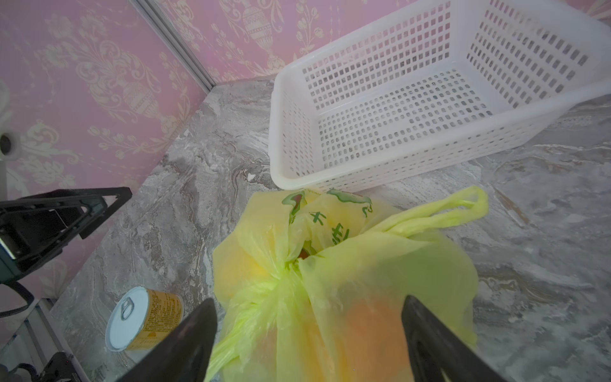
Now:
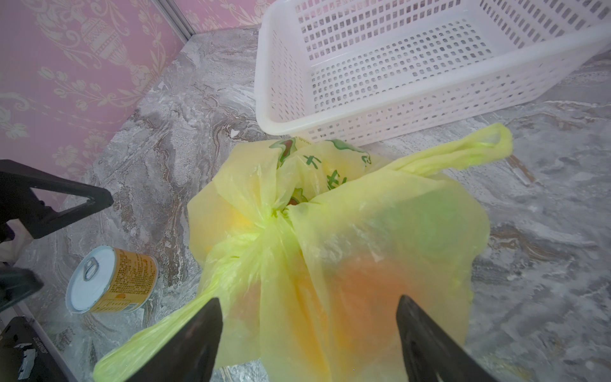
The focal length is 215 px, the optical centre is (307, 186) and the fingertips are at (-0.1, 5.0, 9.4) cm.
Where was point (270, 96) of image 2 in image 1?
[282, 153]
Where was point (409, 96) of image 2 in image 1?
[406, 153]
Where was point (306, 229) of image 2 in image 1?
[313, 283]
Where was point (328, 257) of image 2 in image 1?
[332, 309]
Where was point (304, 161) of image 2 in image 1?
[311, 219]
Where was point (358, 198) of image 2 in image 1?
[356, 256]
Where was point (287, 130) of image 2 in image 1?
[297, 186]
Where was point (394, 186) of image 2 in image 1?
[384, 245]
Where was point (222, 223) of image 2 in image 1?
[243, 272]
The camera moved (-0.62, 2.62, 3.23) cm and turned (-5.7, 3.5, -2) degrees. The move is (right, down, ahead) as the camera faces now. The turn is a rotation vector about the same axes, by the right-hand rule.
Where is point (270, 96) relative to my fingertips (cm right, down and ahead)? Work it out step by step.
In image 1: (282, 153)
Lens distortion: small, but non-square pixels can throw off triangulation
Depth by eye ≈ 25.0 cm
Right of the camera ≈ -4.3 cm
Down from the camera ≈ -9.8 cm
From the fingertips = (right, down, depth) − fingertips = (-4.3, -9.8, 25.0) − (-0.1, 5.0, 9.4) = (-4.2, -14.8, 15.6) cm
If I closed now, would that point be between the fingertips? no
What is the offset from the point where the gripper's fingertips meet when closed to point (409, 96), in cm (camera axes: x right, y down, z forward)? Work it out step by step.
In image 1: (406, 153)
Lens distortion: small, but non-square pixels can throw off triangulation
Depth by eye ≈ 19.1 cm
Right of the camera ≈ 9.1 cm
Down from the camera ≈ -7.4 cm
From the fingertips = (right, down, depth) − fingertips = (9.1, -7.4, 19.1) − (-0.1, 5.0, 9.4) = (9.2, -12.4, 9.7) cm
If I closed now, would that point be between the fingertips? no
